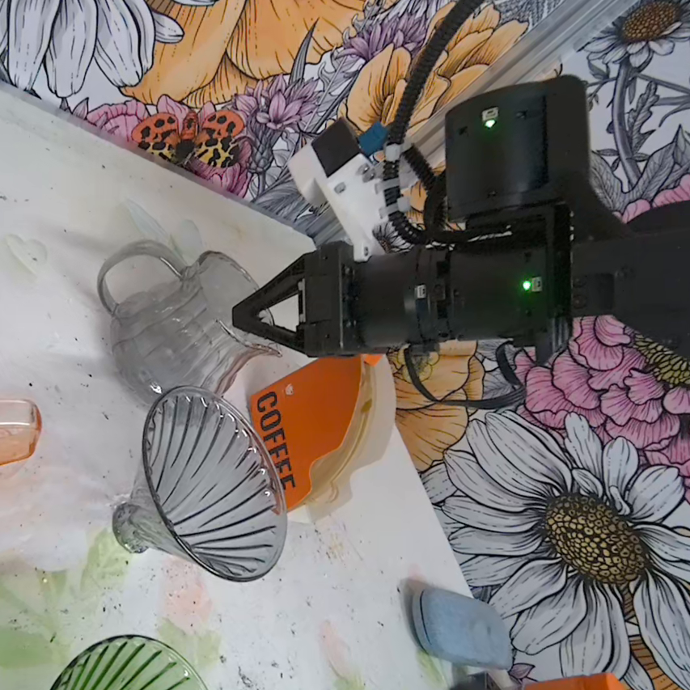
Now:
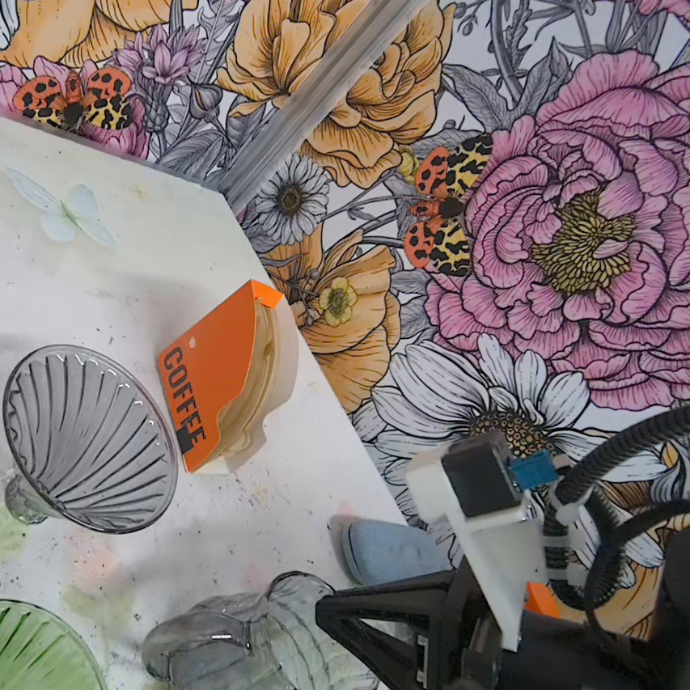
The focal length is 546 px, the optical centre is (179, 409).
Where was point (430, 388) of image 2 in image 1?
[508, 460]
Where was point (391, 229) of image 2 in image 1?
hidden
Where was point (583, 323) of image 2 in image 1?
[684, 418]
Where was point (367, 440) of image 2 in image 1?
[435, 503]
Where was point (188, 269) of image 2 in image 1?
hidden
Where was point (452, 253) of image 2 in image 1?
hidden
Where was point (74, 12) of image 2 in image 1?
[205, 57]
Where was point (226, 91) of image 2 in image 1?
hidden
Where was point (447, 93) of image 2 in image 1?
hidden
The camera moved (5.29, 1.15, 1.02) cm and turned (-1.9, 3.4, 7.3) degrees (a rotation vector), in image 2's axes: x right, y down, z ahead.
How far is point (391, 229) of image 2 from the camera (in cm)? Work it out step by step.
In image 1: hidden, so can't triangulate
Depth ≈ 73.3 cm
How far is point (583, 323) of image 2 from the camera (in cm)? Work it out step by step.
In image 1: (684, 418)
Lens distortion: small
Corrected for the turn = (684, 418) rotated by (1.9, -3.4, -7.3) degrees = (624, 341)
Shift in x = 624 - 583 = 41 px
Pixels from centre = 624 - 179 = 445 px
Depth = (focal length · move right - pixels from centre · move ahead) / shift = (546 · 5.29 - 445 · 1.02) / 41 = (2888.34 - 453.9) / 41 = 2434.44 / 41 = 59.4 cm
